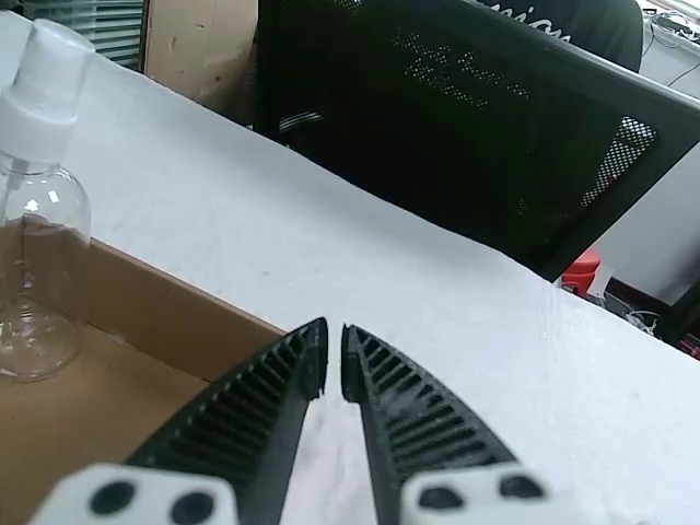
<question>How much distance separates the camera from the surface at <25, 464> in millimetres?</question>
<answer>190 millimetres</answer>
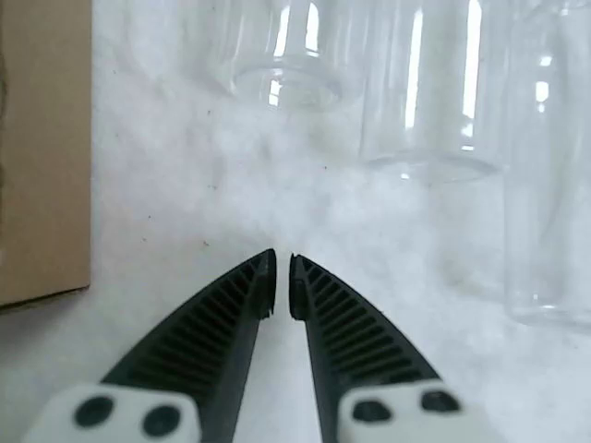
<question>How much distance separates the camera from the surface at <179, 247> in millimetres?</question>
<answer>164 millimetres</answer>
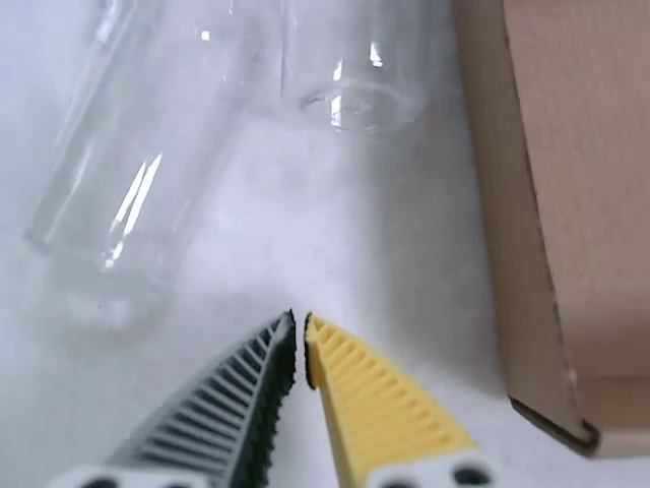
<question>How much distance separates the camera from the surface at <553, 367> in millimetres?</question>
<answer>94 millimetres</answer>
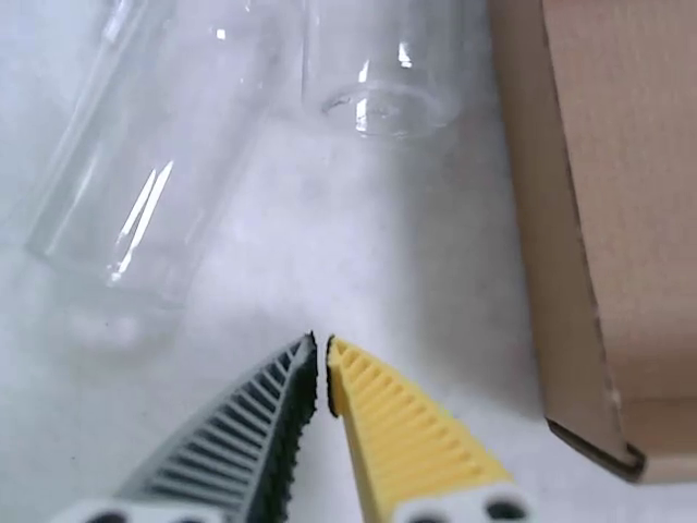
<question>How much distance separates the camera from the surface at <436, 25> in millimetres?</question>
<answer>152 millimetres</answer>
